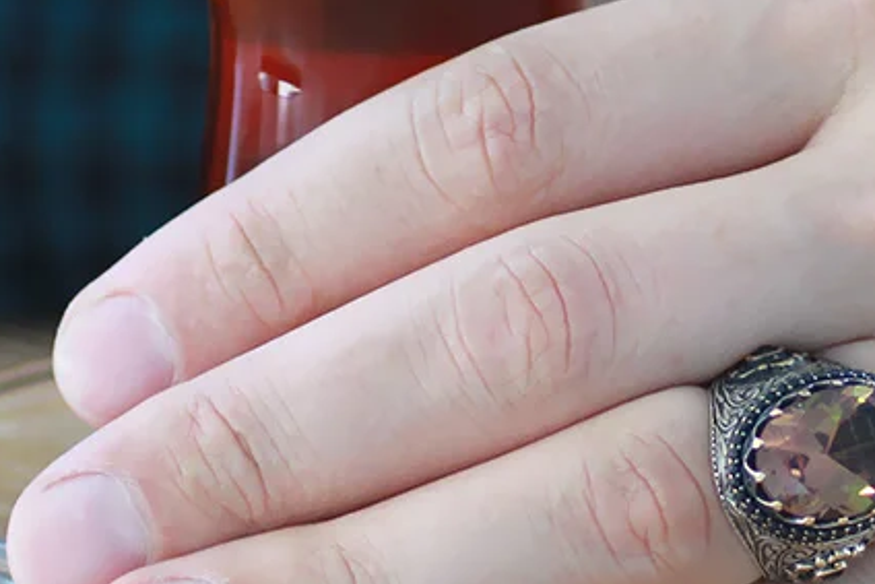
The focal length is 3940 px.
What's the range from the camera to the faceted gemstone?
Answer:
approx. 36.8 cm
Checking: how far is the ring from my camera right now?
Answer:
approx. 36.8 cm
